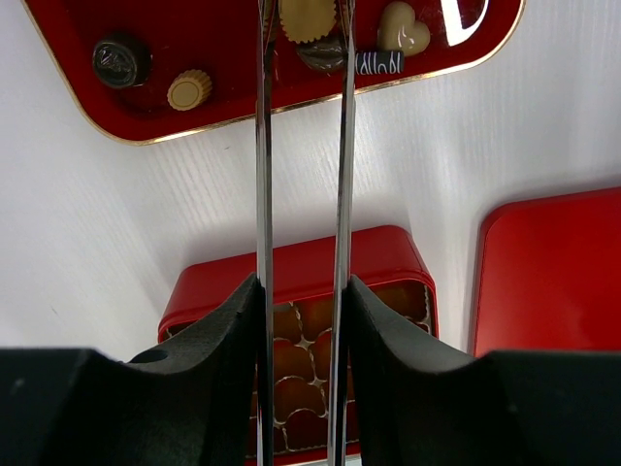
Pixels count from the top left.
Operator: Is it the dark round seen at (119, 61) or the box seen at (290, 267) that's closer to the camera?
Robot: dark round
Operator: Is it the dark striped bar seen at (377, 63) or the spot at (217, 185) that's closer to the camera?
Robot: dark striped bar seen at (377, 63)
Operator: Is it the spot at (190, 199) or the small tan cup seen at (189, 89) that's closer to the camera?
Robot: small tan cup seen at (189, 89)
Operator: Is it the spot at (531, 187) or the tan heart seen at (403, 29) that's closer to the camera?
Robot: tan heart seen at (403, 29)
